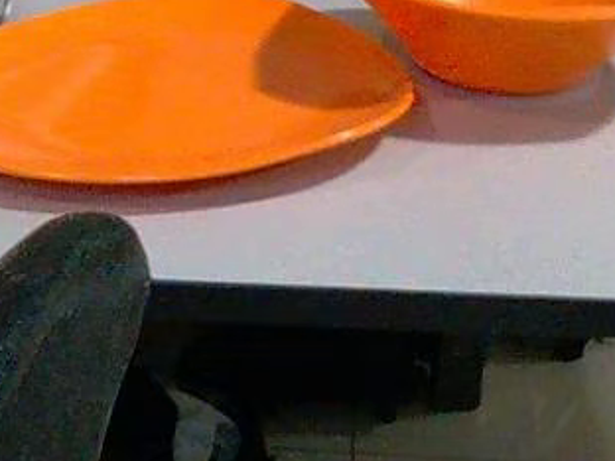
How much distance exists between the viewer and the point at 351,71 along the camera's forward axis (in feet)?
1.202

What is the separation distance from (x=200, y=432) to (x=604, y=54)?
59.7cm

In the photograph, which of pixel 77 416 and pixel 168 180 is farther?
pixel 168 180

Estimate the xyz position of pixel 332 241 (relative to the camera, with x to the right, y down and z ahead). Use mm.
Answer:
(8, 3, 262)

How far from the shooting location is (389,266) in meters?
0.250

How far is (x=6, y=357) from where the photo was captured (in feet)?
0.220

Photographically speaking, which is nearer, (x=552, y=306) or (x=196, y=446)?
(x=552, y=306)

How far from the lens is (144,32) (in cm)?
42.0

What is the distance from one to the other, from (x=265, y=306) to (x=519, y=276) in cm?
7.9

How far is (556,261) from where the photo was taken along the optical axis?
0.254 m

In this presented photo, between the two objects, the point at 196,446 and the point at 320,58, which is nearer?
the point at 320,58

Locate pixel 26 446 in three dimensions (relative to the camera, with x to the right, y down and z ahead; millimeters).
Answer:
(-23, 18, 68)

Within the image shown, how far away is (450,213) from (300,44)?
15.8cm

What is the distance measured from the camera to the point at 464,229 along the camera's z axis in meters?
0.270

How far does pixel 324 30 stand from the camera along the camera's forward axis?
1.322ft

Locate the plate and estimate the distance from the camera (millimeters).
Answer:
(135,81), 369 millimeters

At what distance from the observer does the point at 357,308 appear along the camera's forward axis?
0.241 m

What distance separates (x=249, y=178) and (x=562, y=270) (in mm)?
117
